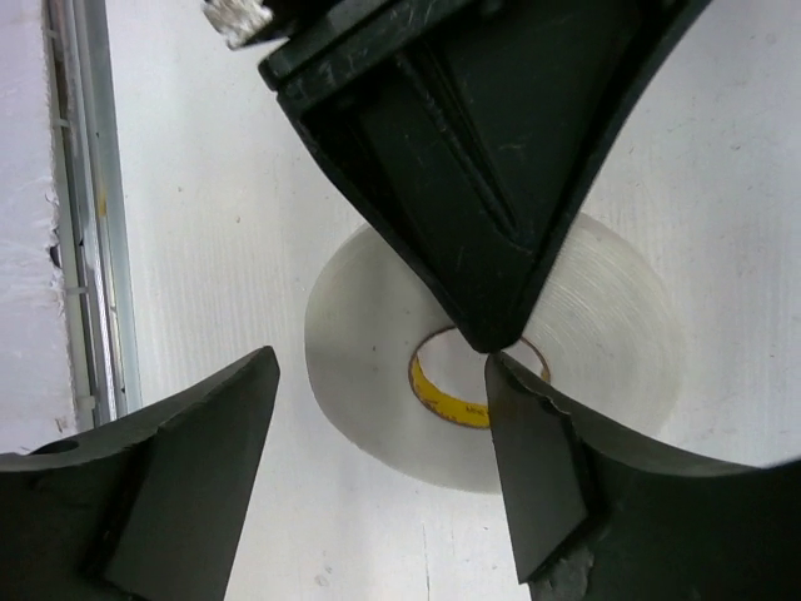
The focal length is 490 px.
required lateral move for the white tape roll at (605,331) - right
